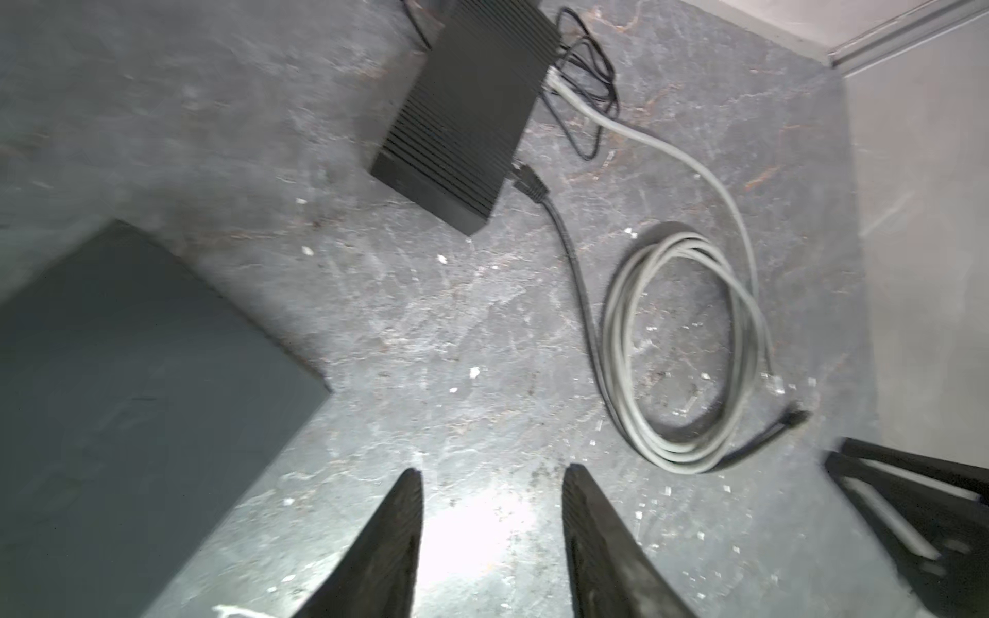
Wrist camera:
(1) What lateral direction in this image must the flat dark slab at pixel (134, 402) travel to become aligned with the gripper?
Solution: Right
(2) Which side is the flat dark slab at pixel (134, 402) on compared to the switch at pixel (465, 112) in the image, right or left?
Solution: Left
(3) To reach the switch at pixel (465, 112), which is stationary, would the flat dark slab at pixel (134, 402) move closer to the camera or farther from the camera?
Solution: Farther
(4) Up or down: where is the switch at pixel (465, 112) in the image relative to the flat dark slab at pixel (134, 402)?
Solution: Up
